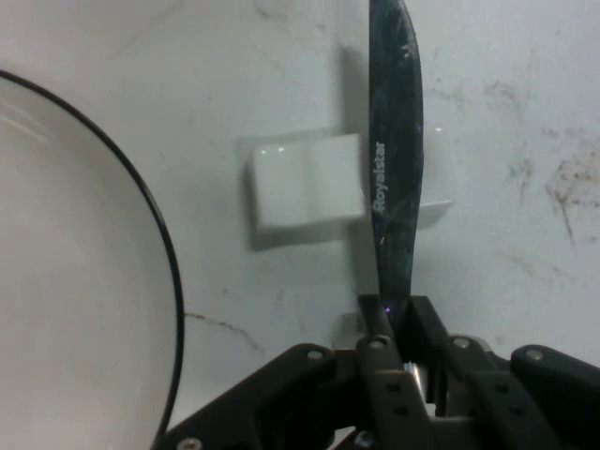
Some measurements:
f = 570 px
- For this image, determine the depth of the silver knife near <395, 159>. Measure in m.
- 0.176 metres, roughly.
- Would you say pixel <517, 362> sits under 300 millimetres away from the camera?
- yes
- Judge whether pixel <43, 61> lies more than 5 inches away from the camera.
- yes
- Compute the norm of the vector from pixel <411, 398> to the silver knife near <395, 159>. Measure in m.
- I'd say 0.087 metres.
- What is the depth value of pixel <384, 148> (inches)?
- It's roughly 6.9 inches from the lens.
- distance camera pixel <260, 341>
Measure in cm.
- I'd estimate 20.9 centimetres.
